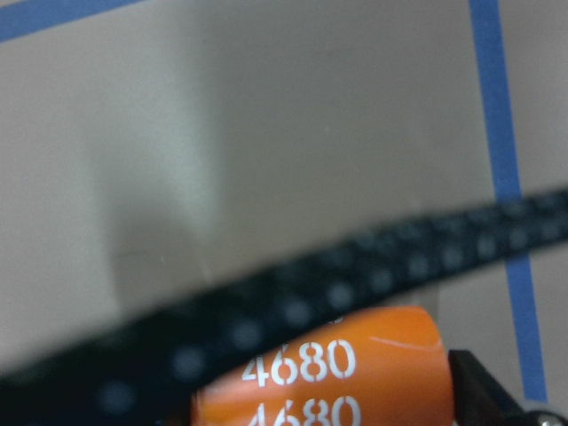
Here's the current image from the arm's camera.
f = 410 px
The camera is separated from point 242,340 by 6 in.
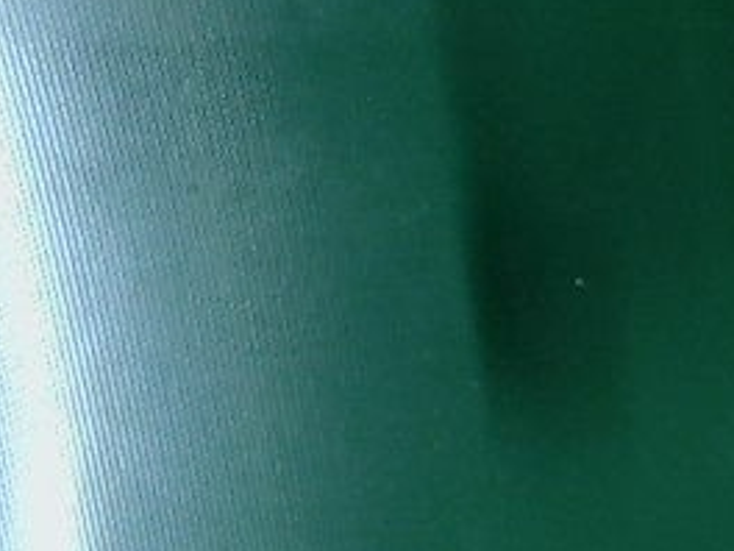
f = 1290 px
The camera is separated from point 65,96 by 7 in.
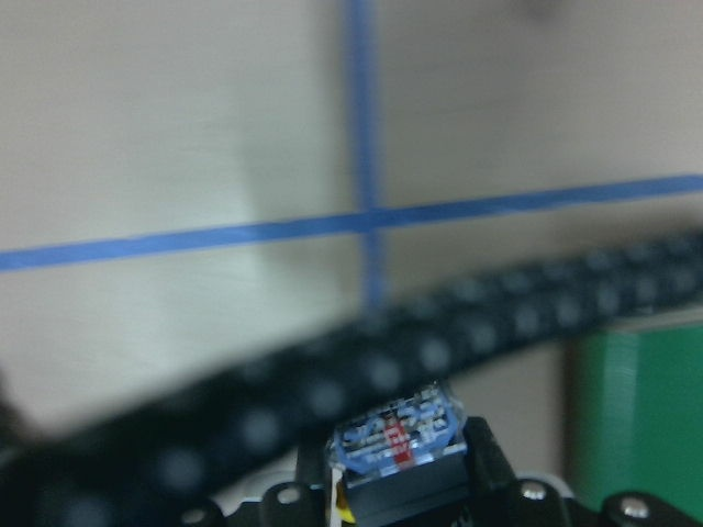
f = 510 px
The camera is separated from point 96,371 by 10 in.
